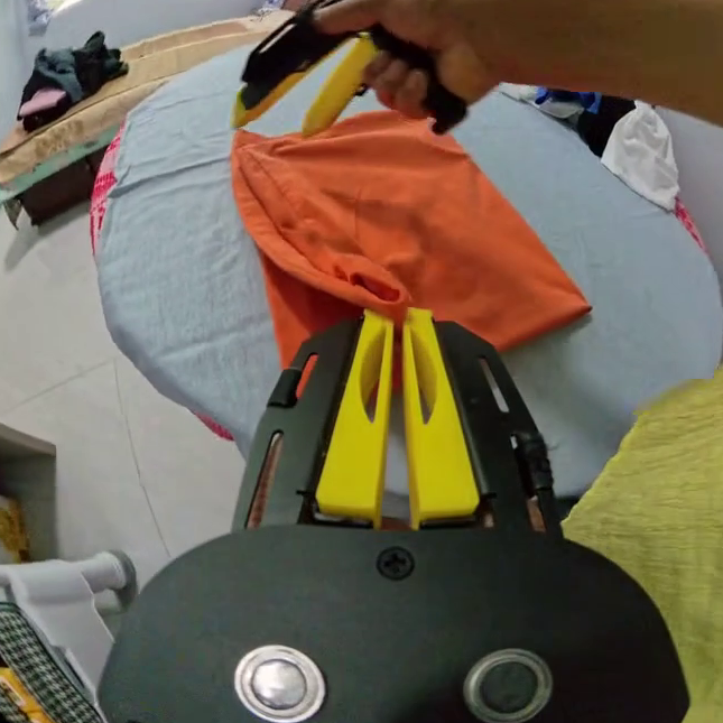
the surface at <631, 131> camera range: 0.49 m
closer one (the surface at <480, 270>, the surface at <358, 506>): The surface at <358, 506>
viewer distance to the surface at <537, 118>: 0.62 m
